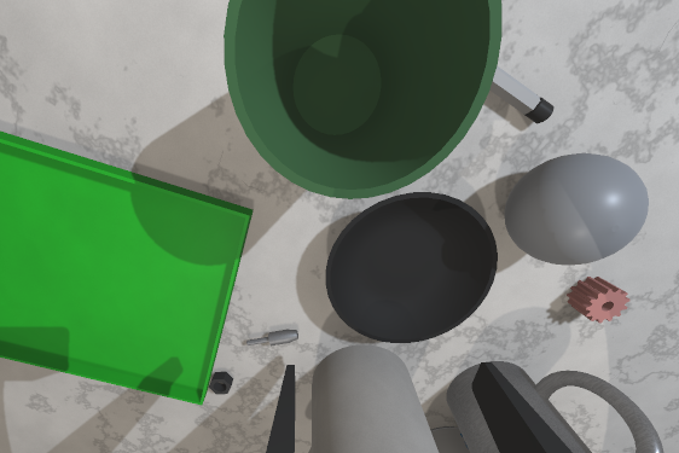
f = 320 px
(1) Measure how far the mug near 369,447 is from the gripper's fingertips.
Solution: roughly 7.5 centimetres
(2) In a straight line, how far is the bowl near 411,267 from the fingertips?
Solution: roughly 10.6 centimetres
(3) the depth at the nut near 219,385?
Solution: roughly 26.1 centimetres
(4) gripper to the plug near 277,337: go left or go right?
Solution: left
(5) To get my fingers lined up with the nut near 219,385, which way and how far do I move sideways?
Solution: 10.0 centimetres to the left
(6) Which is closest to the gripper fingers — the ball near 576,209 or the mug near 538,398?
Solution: the ball
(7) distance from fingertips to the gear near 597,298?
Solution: roughly 17.6 centimetres
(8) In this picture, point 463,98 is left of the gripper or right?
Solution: right
